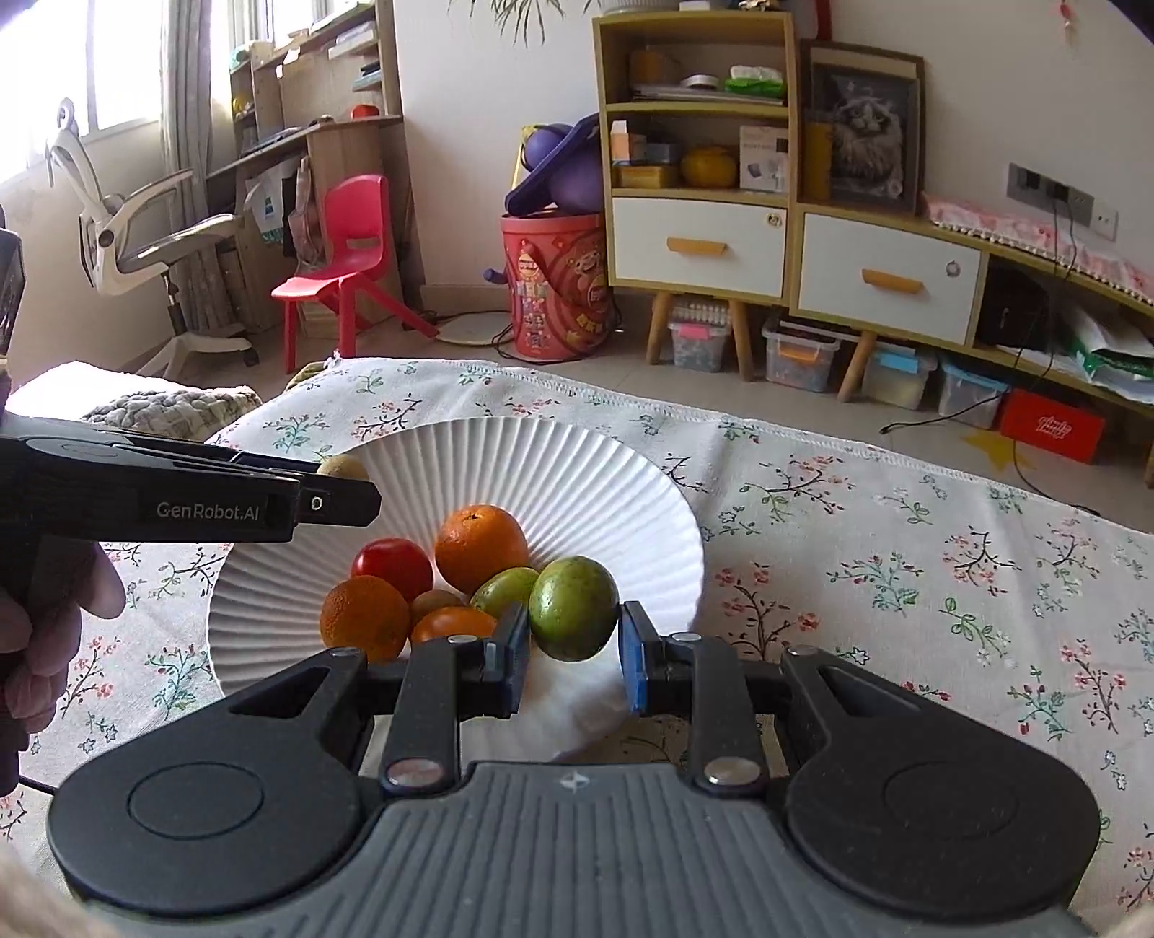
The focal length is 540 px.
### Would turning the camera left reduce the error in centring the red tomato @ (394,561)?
Yes

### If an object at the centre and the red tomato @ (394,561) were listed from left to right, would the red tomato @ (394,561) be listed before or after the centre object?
Before

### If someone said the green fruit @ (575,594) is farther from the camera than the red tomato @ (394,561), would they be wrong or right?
Wrong

